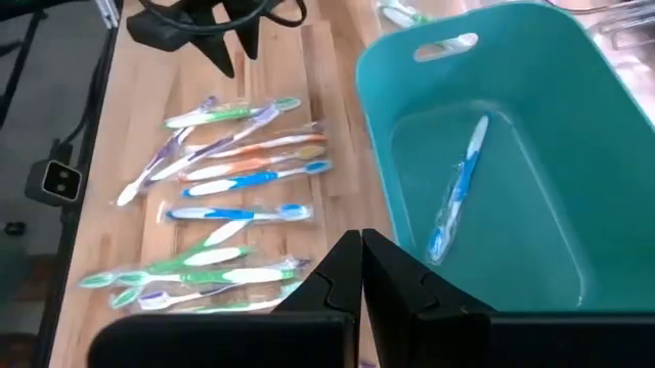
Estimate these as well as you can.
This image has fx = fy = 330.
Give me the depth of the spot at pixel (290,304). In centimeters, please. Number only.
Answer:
6.1
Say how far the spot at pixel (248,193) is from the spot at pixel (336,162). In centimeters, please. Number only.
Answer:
10.7
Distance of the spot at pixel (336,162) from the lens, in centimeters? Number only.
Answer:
38.3
